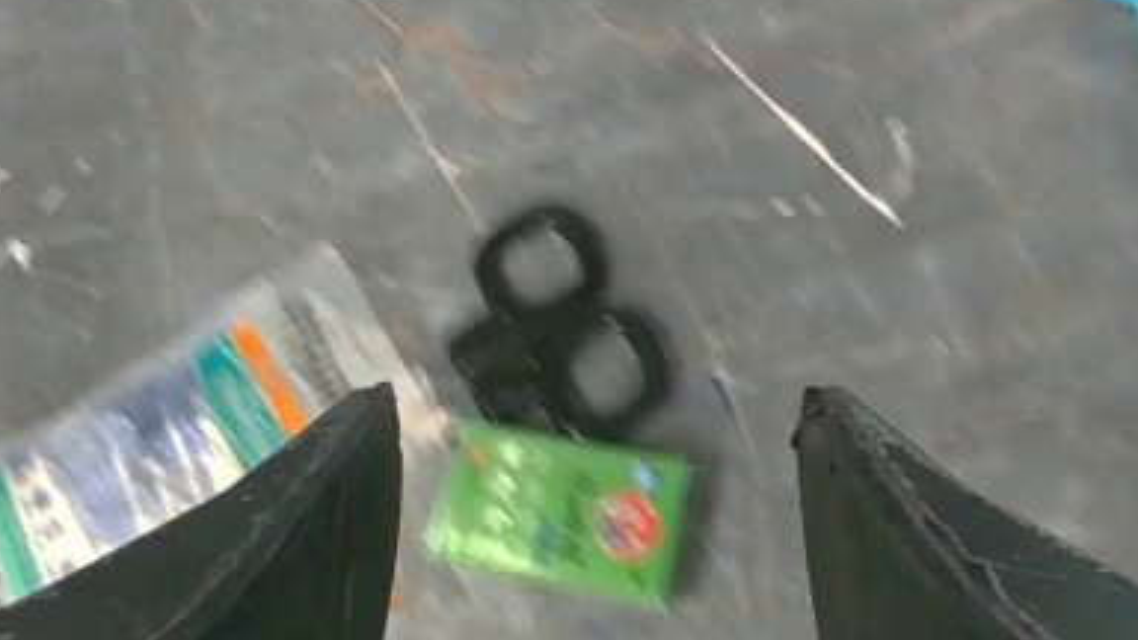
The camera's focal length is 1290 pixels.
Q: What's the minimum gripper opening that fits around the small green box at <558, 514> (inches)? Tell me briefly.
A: Width-wise, the small green box at <558, 514> comes in at 1.3 inches.
